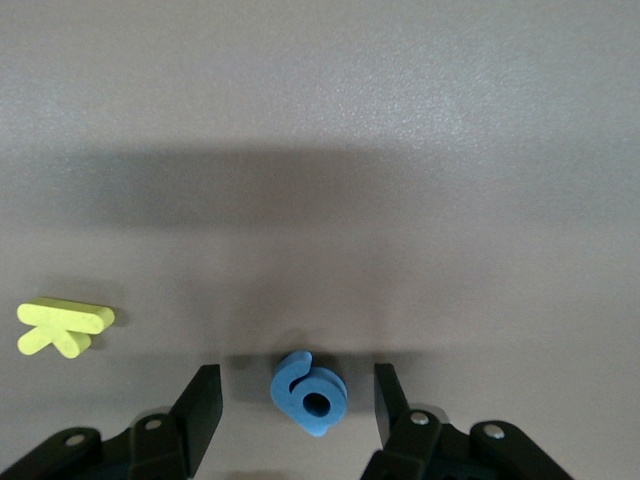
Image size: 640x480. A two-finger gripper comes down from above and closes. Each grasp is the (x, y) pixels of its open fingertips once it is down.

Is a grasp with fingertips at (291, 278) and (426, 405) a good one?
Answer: No

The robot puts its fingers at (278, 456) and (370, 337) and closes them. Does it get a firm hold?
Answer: Yes

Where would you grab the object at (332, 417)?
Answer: [[271, 424], [347, 351]]

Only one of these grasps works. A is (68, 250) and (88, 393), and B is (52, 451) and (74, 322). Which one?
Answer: A

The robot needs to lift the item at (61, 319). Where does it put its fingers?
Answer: [[69, 275], [72, 373]]

